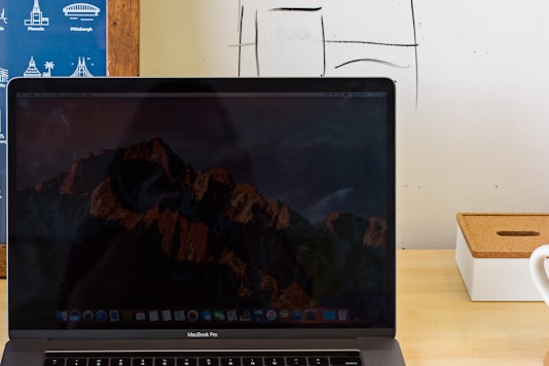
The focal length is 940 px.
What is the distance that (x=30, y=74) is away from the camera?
1.12m

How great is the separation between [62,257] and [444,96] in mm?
535

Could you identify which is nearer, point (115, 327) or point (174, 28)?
point (115, 327)

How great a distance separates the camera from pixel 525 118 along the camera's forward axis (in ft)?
4.03

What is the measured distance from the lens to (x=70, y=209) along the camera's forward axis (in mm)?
962

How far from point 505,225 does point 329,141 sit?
0.30 m

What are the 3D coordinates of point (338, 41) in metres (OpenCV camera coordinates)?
(0.08, -0.17, 1.18)

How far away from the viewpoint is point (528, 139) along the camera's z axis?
4.05ft

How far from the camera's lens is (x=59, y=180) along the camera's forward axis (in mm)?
962

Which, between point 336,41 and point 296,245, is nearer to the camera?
point 296,245

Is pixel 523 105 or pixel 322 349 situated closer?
pixel 322 349

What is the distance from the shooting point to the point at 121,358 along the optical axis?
0.92 meters

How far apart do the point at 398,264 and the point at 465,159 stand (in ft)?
0.53

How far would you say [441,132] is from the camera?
1.23 m

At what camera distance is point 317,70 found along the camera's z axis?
1.18 meters

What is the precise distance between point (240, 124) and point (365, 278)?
0.20 m

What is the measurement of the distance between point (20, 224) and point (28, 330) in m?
0.11

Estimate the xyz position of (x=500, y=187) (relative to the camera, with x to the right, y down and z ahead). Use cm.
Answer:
(29, 1, 125)

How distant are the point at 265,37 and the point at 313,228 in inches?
11.8

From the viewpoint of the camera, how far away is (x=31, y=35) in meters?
1.10

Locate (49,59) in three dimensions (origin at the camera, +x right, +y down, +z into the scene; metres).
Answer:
(-0.27, -0.15, 1.11)
